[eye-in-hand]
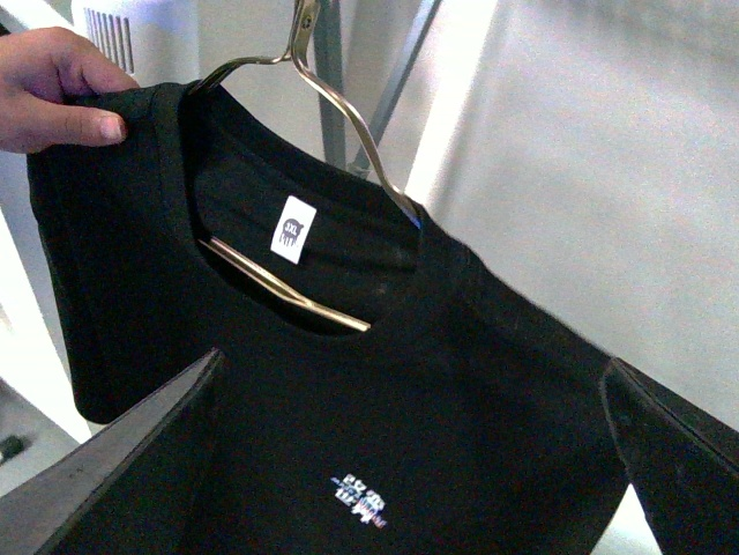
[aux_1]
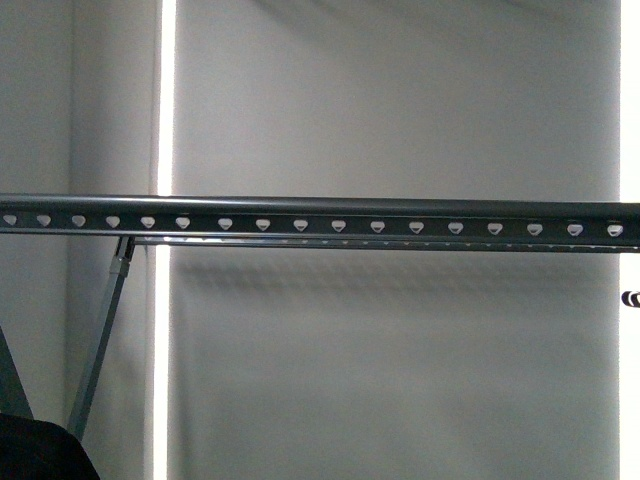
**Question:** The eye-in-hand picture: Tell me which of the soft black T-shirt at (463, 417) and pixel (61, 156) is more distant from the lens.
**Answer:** Pixel (61, 156)

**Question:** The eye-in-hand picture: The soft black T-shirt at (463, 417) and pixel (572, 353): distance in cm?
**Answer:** Around 6.8 cm

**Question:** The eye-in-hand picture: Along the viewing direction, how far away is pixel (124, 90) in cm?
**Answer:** Around 27.2 cm

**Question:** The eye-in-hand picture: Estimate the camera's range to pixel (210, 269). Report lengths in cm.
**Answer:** Around 28.1 cm

